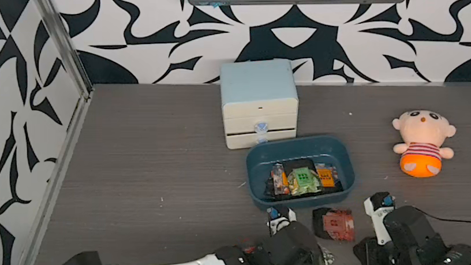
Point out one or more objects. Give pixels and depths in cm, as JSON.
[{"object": "pink plush doll", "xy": [423, 133], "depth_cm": 102.6}, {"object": "teal plastic storage box", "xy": [314, 147], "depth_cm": 106.1}, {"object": "blue white drawer box", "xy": [260, 97], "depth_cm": 98.5}]
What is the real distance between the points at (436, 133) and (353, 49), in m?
0.32
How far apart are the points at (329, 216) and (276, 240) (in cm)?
33.1
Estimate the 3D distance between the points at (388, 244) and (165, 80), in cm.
78.0
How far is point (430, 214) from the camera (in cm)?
80.5
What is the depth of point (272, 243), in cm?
65.0
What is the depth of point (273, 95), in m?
0.99
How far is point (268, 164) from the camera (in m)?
1.05
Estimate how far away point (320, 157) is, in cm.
106.1
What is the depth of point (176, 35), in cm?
113.9
